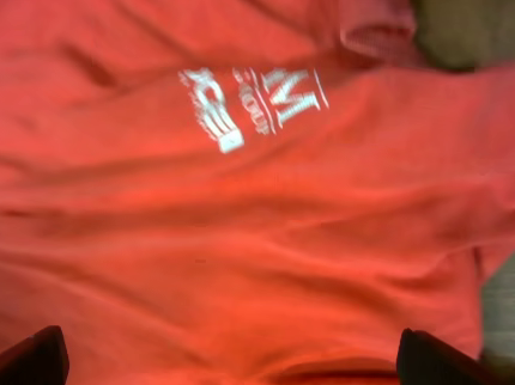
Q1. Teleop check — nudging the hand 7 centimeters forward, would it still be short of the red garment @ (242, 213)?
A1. yep

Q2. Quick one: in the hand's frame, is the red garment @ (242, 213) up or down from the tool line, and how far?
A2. down 3.9 centimeters

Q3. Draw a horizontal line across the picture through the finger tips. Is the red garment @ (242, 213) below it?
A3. nope

